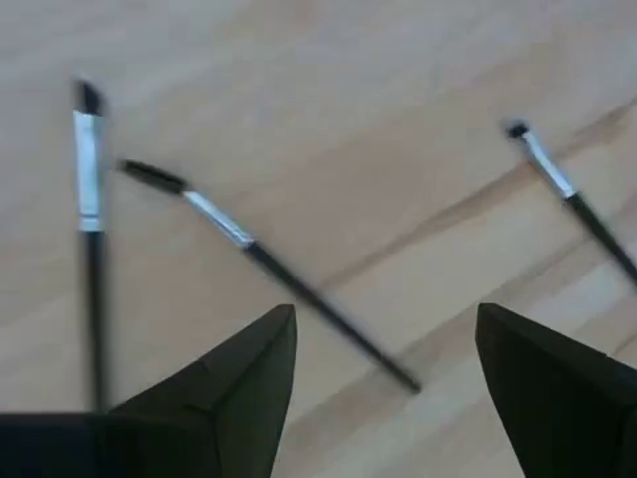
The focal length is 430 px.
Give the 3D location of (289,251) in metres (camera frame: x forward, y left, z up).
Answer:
(0.182, 0.012, -0.005)

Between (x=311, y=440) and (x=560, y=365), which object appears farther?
(x=311, y=440)

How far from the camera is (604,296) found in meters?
0.228

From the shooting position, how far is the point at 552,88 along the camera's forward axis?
0.206 metres

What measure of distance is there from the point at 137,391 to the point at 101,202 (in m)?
0.075

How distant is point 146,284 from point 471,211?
0.146m

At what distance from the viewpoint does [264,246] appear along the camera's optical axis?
0.588ft

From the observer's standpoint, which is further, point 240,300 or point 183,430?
point 240,300

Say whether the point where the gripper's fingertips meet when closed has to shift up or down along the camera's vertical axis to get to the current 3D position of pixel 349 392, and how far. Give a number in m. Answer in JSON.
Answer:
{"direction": "down", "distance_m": 0.050}

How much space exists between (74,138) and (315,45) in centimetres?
9.7

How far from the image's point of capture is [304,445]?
193 millimetres

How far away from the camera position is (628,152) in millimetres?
221

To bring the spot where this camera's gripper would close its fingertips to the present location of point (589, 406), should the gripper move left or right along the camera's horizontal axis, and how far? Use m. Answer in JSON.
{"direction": "right", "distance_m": 0.024}

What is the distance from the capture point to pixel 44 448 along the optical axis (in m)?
0.036

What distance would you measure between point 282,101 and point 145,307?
0.320 feet

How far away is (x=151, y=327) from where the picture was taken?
0.563ft

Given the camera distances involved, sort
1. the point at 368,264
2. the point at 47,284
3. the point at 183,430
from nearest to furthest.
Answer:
the point at 183,430, the point at 47,284, the point at 368,264

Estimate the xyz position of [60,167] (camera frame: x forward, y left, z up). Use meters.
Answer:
(0.158, 0.092, 0.025)

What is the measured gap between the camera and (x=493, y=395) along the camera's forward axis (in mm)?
93

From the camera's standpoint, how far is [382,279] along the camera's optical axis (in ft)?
0.636

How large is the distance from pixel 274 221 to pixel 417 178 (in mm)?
67

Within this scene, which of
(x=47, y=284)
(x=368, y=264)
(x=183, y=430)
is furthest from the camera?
(x=368, y=264)

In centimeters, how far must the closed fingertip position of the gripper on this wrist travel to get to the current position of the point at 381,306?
8.8

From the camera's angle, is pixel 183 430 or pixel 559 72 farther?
pixel 559 72

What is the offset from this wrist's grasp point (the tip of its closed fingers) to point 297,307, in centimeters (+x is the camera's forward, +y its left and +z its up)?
(7.7, 2.5, -0.9)

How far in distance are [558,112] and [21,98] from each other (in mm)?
229

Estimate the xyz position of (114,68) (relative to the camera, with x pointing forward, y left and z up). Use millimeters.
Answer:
(159, 73, 62)
